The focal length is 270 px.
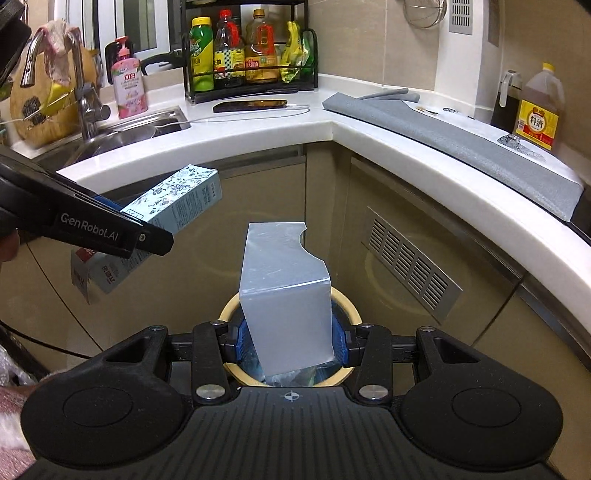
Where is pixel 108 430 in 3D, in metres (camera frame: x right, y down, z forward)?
(-0.037, 0.037, 0.036)

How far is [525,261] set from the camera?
8.13 inches

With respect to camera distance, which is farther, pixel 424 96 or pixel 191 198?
pixel 424 96

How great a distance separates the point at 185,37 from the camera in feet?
1.914

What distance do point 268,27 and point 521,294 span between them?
0.866 m

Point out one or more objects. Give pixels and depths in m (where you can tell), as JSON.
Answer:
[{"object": "round bin", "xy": [349, 308]}, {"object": "plain grey box", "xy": [286, 292], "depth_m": 0.100}]

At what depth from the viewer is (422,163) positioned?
31.1cm

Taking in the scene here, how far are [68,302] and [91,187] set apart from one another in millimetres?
267

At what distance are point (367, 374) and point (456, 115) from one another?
754 mm

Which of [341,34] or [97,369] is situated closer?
[97,369]

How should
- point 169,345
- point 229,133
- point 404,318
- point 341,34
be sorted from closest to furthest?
point 169,345 < point 229,133 < point 404,318 < point 341,34

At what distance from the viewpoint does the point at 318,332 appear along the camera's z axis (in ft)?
0.353

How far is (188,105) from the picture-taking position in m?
0.675

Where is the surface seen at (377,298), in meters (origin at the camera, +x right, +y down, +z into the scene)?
(0.166, 0.104, 0.524)

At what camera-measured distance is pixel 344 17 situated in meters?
0.572

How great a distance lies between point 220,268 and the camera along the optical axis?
1.781 feet

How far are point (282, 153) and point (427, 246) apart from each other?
28.3 centimetres

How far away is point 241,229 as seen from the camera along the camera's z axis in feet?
1.680
